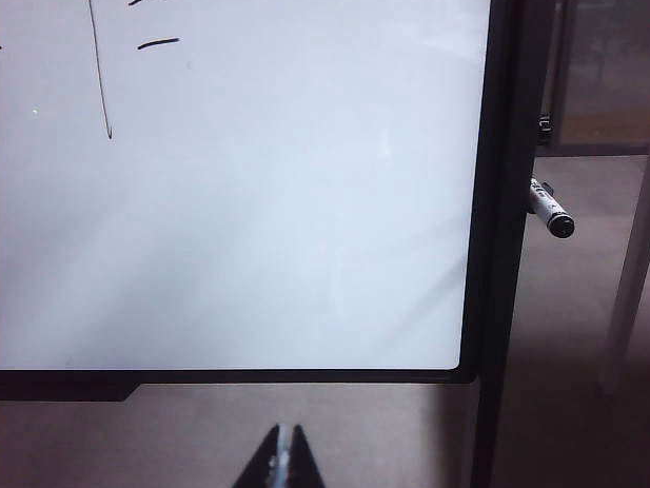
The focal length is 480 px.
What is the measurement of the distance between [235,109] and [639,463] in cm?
125.0

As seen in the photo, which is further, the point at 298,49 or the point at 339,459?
the point at 339,459

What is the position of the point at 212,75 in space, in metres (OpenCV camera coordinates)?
(-0.080, -0.119, 0.341)

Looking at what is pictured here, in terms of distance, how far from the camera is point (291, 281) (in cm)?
41.7

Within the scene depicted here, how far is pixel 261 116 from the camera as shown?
1.156 ft

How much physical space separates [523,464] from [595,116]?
242.2 centimetres

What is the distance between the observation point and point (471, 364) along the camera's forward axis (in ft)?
1.459

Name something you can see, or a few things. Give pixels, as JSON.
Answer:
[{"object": "marker pen", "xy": [548, 210]}]

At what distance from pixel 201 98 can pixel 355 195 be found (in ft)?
0.441

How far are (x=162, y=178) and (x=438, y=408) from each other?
1179 mm

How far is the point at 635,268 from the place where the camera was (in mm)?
1134

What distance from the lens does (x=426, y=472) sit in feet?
3.842

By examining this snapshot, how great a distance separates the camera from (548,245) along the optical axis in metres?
1.979

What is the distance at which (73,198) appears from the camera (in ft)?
1.288

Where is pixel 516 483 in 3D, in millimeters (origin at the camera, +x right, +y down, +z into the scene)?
(429, 536, 1070)

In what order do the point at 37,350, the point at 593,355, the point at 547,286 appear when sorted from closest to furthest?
1. the point at 37,350
2. the point at 593,355
3. the point at 547,286

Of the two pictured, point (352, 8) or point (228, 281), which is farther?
point (228, 281)

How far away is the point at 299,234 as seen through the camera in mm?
395
